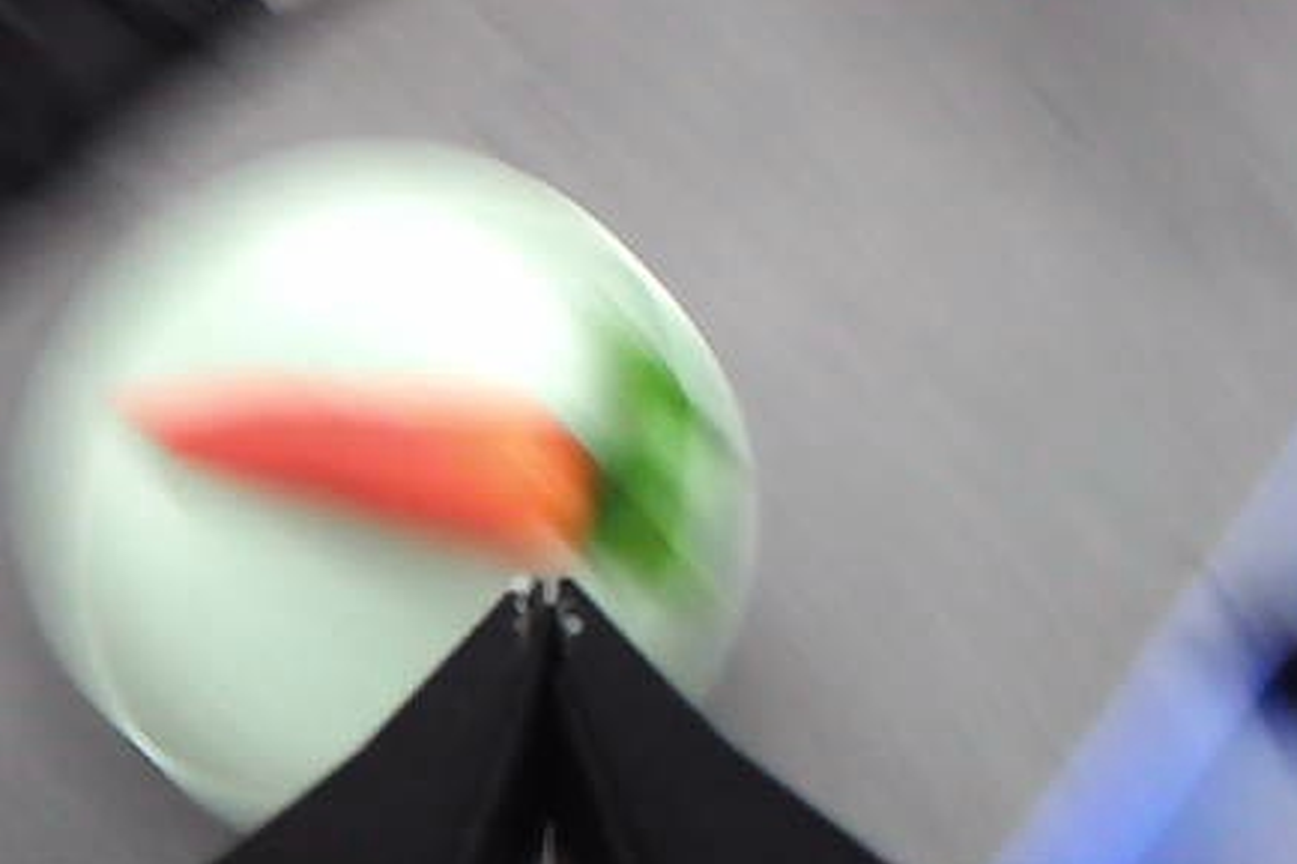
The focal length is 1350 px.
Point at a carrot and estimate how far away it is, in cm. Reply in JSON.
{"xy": [473, 467], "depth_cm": 38.6}
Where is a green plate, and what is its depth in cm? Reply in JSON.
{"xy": [240, 626], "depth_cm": 39.9}
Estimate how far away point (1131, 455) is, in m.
0.392
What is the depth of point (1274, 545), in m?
0.375
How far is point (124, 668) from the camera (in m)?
0.381
